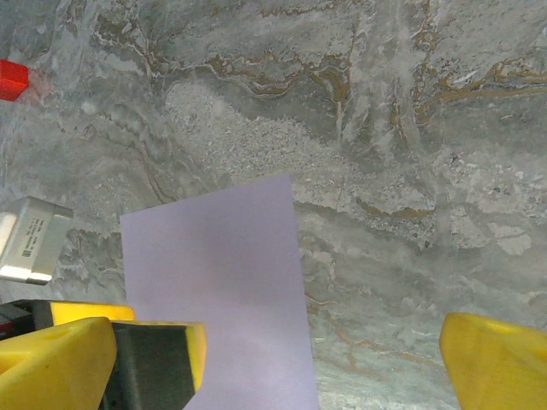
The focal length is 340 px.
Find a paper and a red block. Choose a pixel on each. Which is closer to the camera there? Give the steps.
Paper: pixel (214, 282), depth ≈ 24.7 cm
Red block: pixel (13, 79), depth ≈ 45.1 cm
Comparison: 24.7 < 45.1
Answer: paper
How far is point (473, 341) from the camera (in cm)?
7.9
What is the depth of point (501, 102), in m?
0.15
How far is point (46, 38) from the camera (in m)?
0.43
